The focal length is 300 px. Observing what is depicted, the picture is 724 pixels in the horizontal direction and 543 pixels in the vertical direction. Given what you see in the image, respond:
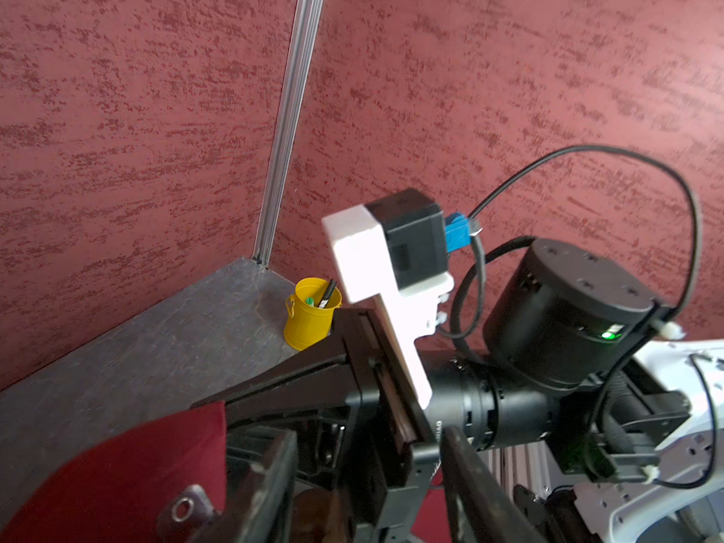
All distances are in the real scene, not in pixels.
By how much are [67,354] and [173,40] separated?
459 millimetres

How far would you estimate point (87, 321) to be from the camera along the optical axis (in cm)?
48.8

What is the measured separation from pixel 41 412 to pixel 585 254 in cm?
62.5

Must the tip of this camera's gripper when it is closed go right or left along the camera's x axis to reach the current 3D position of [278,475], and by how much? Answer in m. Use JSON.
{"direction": "left", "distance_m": 0.023}

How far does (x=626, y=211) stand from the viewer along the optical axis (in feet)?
1.737

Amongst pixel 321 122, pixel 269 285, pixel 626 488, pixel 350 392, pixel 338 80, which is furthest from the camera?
pixel 269 285

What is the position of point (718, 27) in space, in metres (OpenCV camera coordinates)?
(0.503, -0.322, 0.416)

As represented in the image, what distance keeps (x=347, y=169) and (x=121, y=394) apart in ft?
1.829

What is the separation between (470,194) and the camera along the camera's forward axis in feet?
2.021

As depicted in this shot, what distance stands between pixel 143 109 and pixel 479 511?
0.533 m

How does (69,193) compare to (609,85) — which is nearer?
(69,193)

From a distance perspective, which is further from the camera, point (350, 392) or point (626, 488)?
point (626, 488)

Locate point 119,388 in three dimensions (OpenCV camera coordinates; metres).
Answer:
(-0.364, 0.164, 0.468)

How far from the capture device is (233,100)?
1.790ft

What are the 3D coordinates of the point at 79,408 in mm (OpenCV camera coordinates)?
(-389, 177, 431)

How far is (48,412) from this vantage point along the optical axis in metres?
0.415

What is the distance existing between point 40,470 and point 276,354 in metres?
0.329

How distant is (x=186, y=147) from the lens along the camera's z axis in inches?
19.76

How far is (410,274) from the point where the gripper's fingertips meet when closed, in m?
0.057

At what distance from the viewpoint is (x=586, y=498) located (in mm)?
388

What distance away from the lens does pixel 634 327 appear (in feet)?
0.485

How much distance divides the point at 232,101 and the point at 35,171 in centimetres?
30.0

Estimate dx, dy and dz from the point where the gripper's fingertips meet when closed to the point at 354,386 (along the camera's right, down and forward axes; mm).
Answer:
(-5, 0, 46)

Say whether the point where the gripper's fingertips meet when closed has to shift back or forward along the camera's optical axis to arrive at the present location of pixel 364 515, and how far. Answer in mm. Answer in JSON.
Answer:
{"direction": "forward", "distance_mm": 48}

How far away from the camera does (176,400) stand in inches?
18.98

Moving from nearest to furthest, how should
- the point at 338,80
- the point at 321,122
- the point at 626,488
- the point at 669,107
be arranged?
1. the point at 626,488
2. the point at 669,107
3. the point at 338,80
4. the point at 321,122

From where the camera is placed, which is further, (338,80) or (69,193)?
(338,80)
